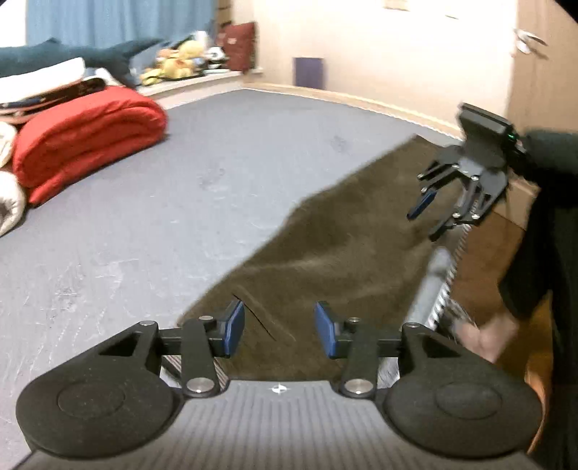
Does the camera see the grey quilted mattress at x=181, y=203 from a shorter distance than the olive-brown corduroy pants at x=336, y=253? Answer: no
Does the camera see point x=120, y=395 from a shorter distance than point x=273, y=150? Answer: yes
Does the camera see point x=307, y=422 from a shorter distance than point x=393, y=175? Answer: yes
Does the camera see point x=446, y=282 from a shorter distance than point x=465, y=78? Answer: yes
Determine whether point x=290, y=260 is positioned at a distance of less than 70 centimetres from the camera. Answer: yes
